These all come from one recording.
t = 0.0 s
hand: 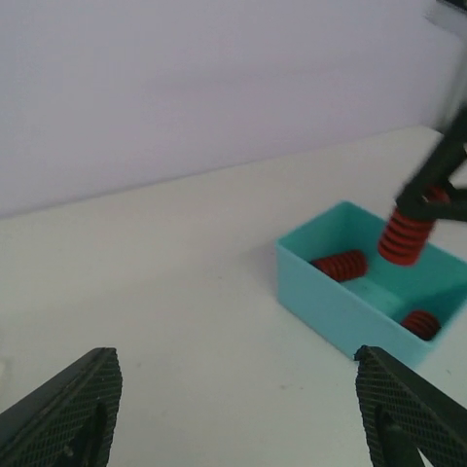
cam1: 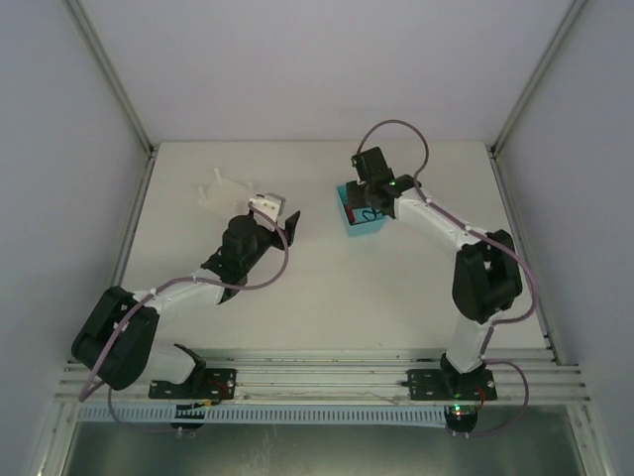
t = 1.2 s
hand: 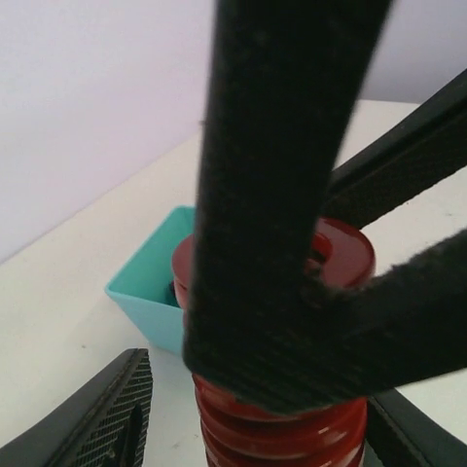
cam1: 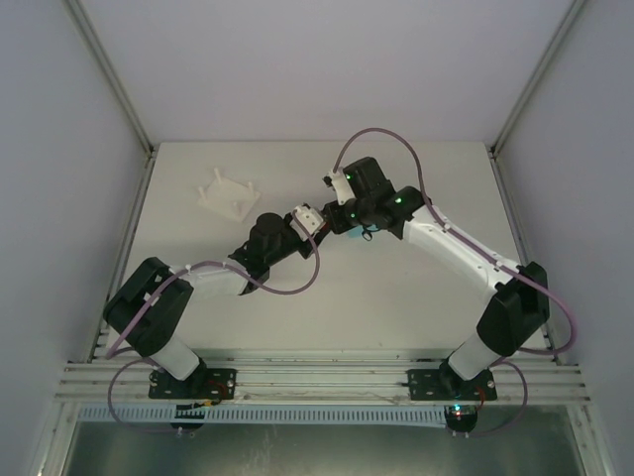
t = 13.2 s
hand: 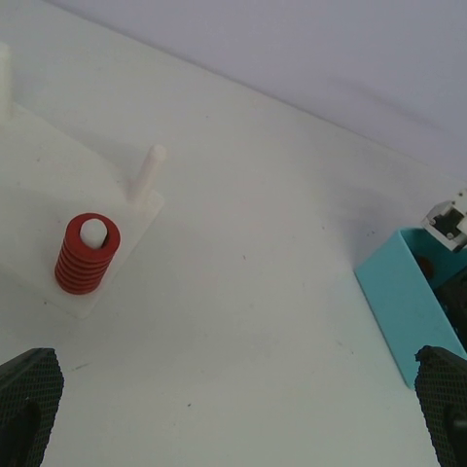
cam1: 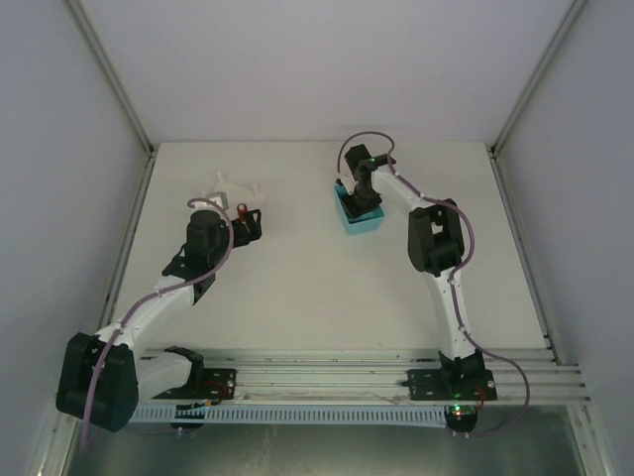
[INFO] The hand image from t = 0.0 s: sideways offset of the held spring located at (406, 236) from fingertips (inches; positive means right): 4.4
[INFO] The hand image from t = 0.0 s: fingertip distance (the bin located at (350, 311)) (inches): 8.1
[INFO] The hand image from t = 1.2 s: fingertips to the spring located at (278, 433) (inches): 1.1
